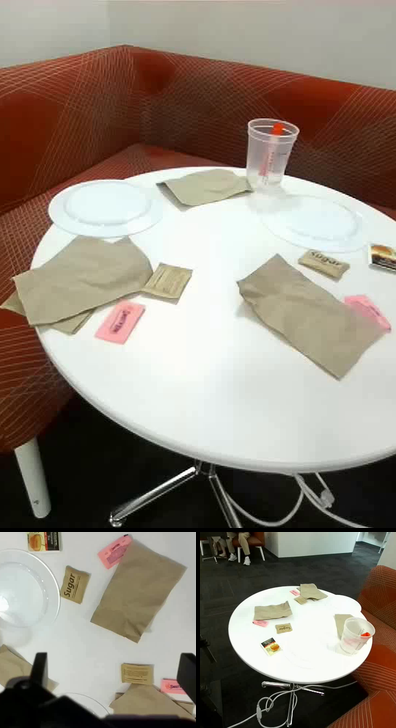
- How far off is the spot at column 111, row 586 from the tea packet seen at column 42, row 536 in centimeters? Answer in JSON.
- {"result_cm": 15.7}
- If I'm looking through this camera, how far away is the tea packet seen at column 42, row 536 in centimeters? Answer in JSON.
- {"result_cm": 44.1}
- Say which is nearer to the lens: the spot at column 64, row 699 or the spot at column 66, row 684. Answer in JSON.
- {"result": "spot at column 64, row 699"}
- If I'm looking through this camera, how far away is the spot at column 79, row 606 in centimeters? Answer in JSON.
- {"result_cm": 49.1}
- How far from the camera would you say the spot at column 111, row 586 is in centimeters? Answer in JSON.
- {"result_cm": 46.7}
- which of the spot at column 133, row 560 and the spot at column 13, row 613 does the camera see from farther away
Answer in JSON.
- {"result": "spot at column 13, row 613"}
- From where this photo was taken, how far away is the spot at column 128, row 570 in centimeters? Answer in JSON.
- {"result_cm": 45.2}
- Distance between the spot at column 79, row 606 and the spot at column 13, row 613 please
(Unit: centimeters) Answer in JSON.
- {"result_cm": 14.8}
